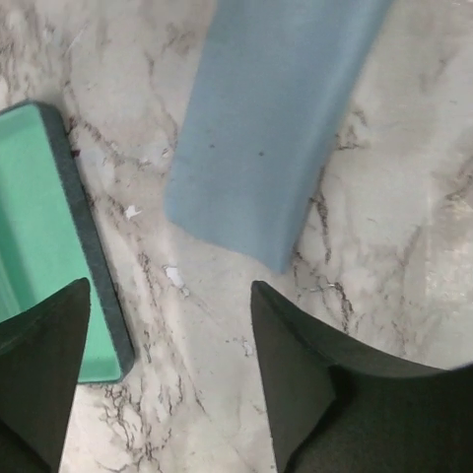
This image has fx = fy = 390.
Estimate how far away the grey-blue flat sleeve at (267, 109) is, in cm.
17.7
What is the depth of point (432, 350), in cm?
17.0
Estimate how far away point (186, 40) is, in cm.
17.5
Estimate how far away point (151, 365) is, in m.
0.230
